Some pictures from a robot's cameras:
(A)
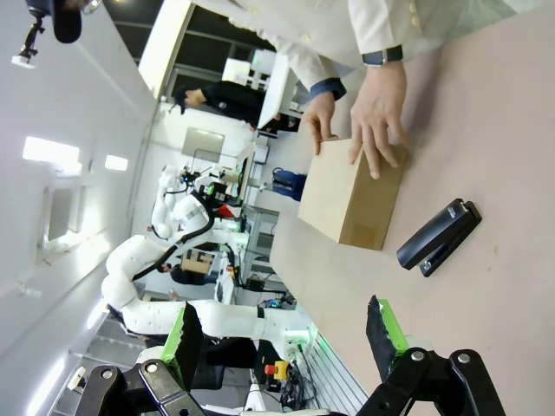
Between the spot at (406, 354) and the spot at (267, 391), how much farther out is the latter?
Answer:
105 centimeters
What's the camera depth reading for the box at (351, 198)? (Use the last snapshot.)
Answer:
51 centimeters
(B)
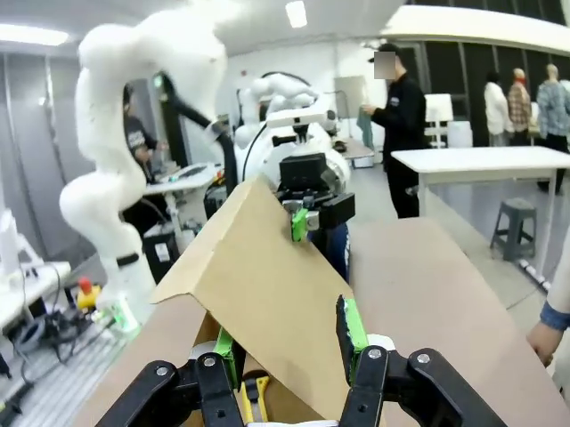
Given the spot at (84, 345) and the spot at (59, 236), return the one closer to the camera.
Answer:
The spot at (84, 345)
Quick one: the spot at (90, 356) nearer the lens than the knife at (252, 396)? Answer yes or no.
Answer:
No
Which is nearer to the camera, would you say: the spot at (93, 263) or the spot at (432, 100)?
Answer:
The spot at (93, 263)
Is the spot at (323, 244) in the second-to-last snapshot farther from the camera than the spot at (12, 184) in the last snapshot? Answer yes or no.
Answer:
No
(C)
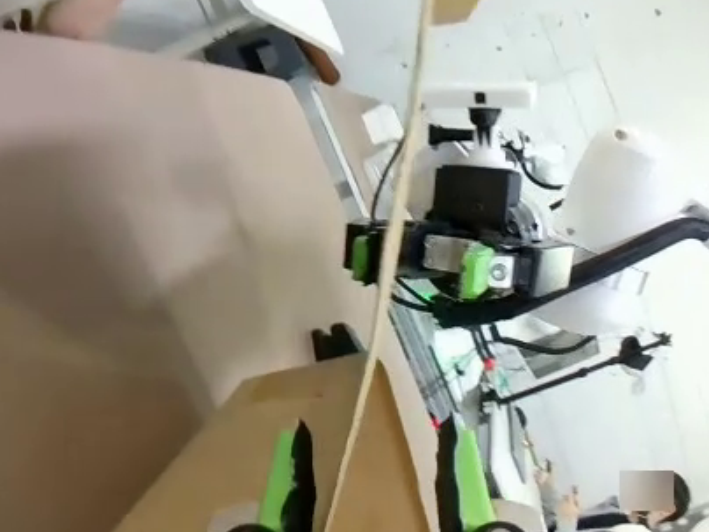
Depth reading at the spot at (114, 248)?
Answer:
34 centimeters
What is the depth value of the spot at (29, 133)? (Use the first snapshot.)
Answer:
185 centimeters
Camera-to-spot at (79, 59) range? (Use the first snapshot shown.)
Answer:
225 centimeters
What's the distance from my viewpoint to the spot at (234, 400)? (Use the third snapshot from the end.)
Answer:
374 centimeters
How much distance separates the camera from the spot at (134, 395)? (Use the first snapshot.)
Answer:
9 centimeters
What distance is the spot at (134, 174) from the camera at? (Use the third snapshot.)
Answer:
38 centimeters
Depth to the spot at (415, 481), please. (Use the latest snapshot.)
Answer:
36 centimeters
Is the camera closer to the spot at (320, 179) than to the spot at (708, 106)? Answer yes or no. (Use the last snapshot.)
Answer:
Yes
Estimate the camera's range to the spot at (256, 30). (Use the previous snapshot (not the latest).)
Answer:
419 centimeters
